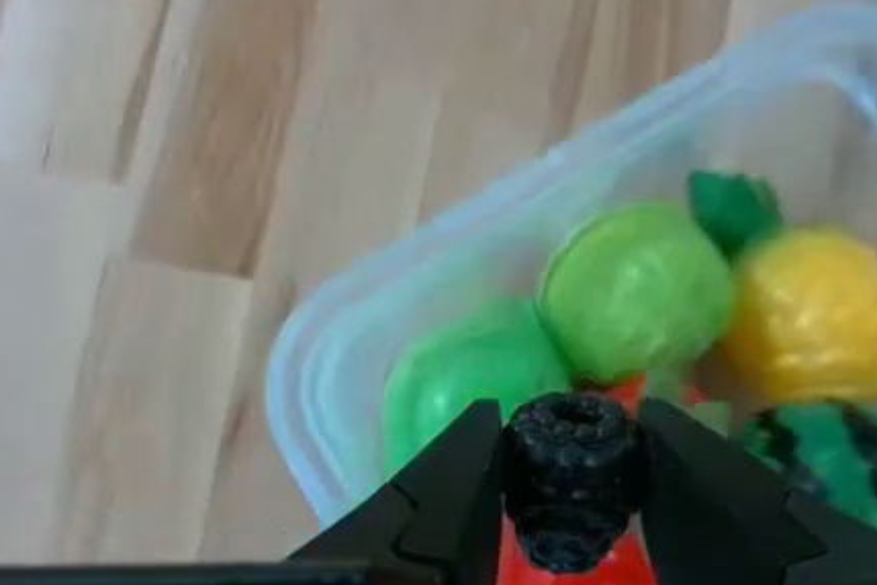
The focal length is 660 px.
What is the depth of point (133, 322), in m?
0.200
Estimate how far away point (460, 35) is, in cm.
21.5
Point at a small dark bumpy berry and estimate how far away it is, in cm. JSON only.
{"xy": [577, 448], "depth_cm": 9.3}
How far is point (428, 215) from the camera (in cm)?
21.0
